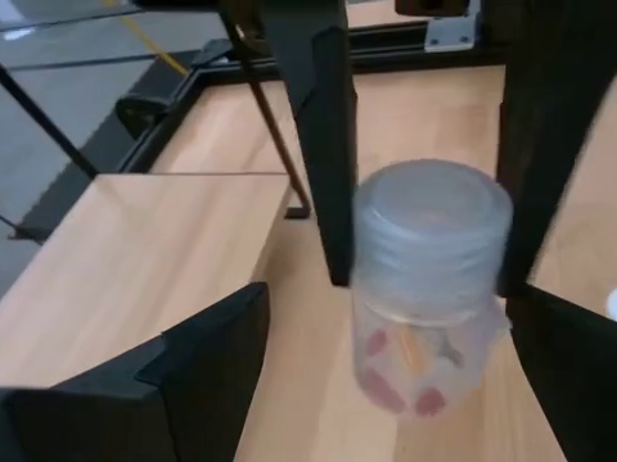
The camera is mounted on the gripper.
> Please compare point x=23, y=221 and point x=273, y=282 and say which is nearer to the camera.
Point x=273, y=282
> Please compare the shelf @ x=130, y=257 and point x=573, y=393 and say which is nearer to the camera.
Point x=573, y=393
> Please compare point x=115, y=411 and point x=372, y=73 and say which is nearer to the camera.
Point x=115, y=411
> Please compare point x=94, y=111 and point x=370, y=231 and say which is nearer to the camera.
Point x=370, y=231
> Measure the straight-line distance from point x=573, y=393 to the shelf @ x=130, y=257.
11.9 in
> What is the true 3D distance from point x=23, y=221 to point x=115, y=411?
90.6 in
> Estimate the distance that separates point x=370, y=231 and point x=273, y=282.
9.8 in
